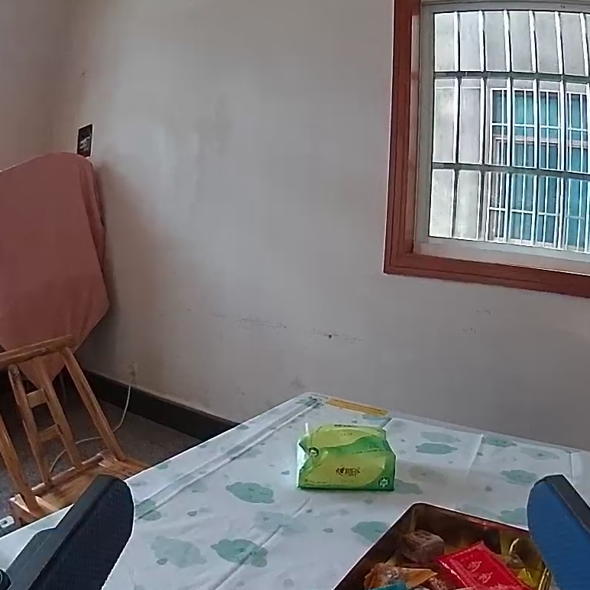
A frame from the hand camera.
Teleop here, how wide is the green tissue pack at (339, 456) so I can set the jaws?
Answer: ~9.2 cm
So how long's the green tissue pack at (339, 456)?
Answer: ~13.2 cm
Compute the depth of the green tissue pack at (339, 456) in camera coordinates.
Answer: ~63.1 cm
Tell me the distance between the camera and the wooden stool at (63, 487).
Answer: ~107.5 cm
